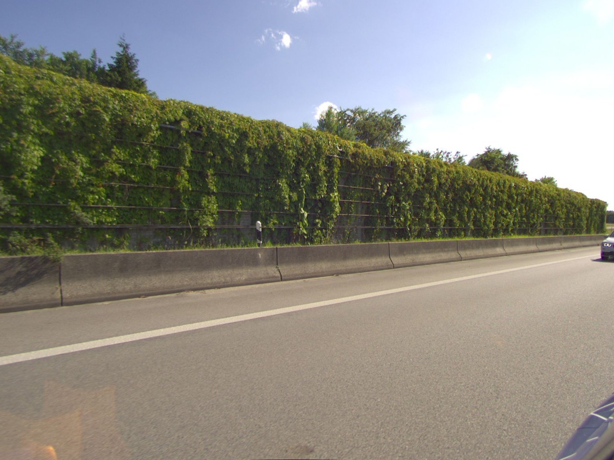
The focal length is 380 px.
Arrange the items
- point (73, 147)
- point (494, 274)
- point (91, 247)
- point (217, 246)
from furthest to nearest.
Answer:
point (494, 274) > point (217, 246) > point (91, 247) > point (73, 147)

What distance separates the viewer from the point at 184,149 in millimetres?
9959

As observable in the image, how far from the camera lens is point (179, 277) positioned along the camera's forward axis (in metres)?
8.26

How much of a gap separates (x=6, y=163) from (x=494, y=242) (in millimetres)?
19372

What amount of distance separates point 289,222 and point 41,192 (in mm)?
6911

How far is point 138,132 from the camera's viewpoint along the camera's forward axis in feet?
30.8

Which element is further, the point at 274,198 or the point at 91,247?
the point at 274,198

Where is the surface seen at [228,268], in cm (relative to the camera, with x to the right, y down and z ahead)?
(-189, 89, 915)

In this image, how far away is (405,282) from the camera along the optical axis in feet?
32.8

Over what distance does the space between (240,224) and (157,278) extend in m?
4.03

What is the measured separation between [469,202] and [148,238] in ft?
55.7

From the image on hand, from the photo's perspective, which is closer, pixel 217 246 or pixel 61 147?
pixel 61 147

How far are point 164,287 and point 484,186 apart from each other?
1927cm

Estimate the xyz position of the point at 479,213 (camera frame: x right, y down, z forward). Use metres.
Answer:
(9.66, -0.88, 21.67)

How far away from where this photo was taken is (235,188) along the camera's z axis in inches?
443

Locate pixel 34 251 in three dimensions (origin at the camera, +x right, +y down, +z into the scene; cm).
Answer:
(-573, 43, 786)

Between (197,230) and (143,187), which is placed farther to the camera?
(197,230)

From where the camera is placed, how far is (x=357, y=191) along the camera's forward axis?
49.2ft

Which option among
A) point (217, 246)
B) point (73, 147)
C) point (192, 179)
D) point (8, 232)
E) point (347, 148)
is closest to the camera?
point (8, 232)

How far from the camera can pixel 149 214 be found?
9669 millimetres

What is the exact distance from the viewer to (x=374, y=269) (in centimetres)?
1258

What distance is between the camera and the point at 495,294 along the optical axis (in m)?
8.41

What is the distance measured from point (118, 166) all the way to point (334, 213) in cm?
716
